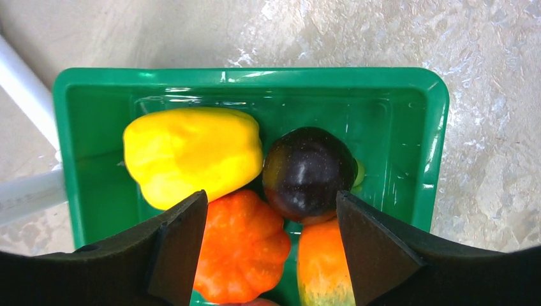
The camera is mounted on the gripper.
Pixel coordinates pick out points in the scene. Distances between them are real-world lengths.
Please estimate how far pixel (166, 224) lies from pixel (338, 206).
8.5 cm
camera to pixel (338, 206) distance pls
14.5 cm
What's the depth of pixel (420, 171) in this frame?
15.5 cm
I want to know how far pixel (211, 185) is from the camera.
18.3 cm
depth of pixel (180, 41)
22.6 cm
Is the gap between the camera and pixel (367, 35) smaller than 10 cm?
no
